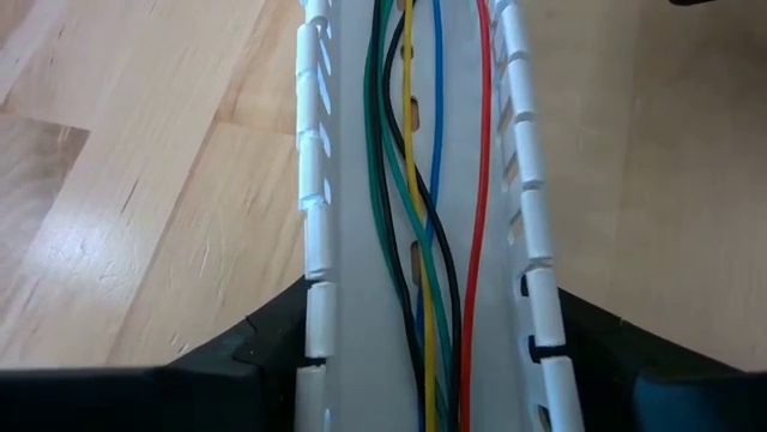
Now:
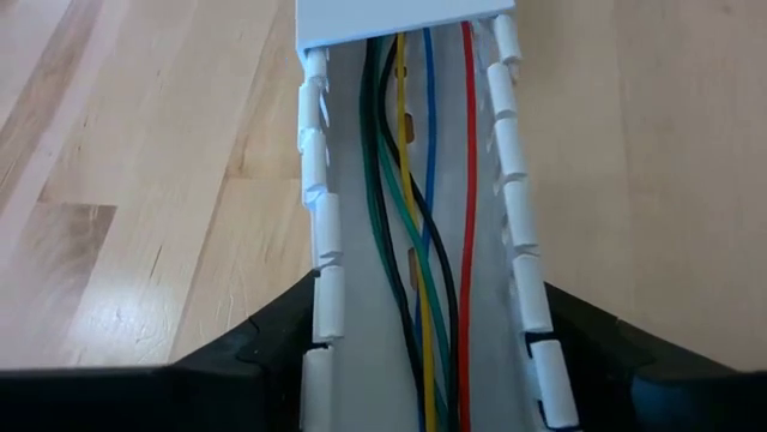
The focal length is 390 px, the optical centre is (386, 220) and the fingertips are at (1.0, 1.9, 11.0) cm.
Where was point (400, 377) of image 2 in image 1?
[401, 377]
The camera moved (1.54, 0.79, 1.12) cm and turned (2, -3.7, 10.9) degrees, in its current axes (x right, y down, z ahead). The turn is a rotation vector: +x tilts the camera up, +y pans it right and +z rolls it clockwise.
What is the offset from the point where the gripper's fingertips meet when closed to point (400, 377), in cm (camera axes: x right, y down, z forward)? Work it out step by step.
In image 1: (401, 377)
Lens distortion: small
Without the rotation = (401, 377) rotated by (-2, 3.7, -10.9) degrees = (458, 386)
Disparity in x = 458 − 400 = 58 px
Pixels from centre = 458 − 386 = 72 px
Depth = (focal length × move right − pixels from centre × move ahead) / disparity = (390 × 1.54 − 72 × 1.12) / 58 = (600.6 − 80.64) / 58 = 519.96 / 58 = 9.0 cm
Right of the camera = (x − centre x) × depth / focal length = (400 − 386) × 9.0 / 390 = 0.3 cm
Down from the camera = (y − centre y) × depth / focal length = (377 − 220) × 9.0 / 390 = 3.6 cm
From the fingertips = (right, down, depth) − fingertips = (0.3, 3.6, 9.0) − (1.0, 1.9, 11.0) = (-0.7, 1.7, -2.0) cm
Between the fingers? yes
